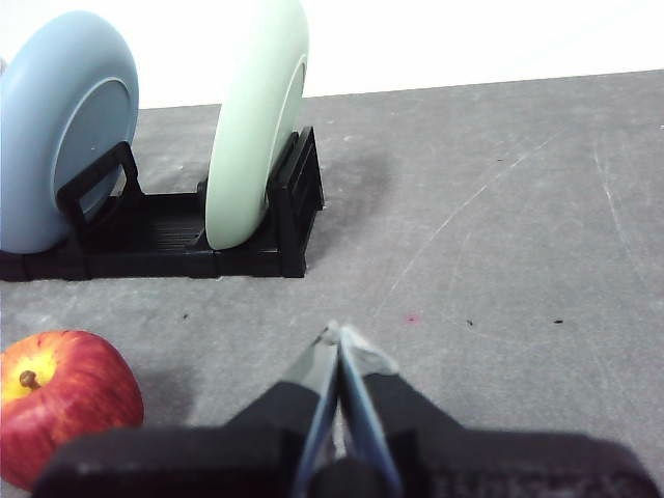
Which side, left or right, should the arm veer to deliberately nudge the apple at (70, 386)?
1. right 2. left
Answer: 2
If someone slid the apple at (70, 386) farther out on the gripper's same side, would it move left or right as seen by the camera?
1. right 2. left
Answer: 2
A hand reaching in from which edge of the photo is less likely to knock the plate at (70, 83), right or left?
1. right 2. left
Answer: 1
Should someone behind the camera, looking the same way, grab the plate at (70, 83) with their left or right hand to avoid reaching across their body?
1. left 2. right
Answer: 1
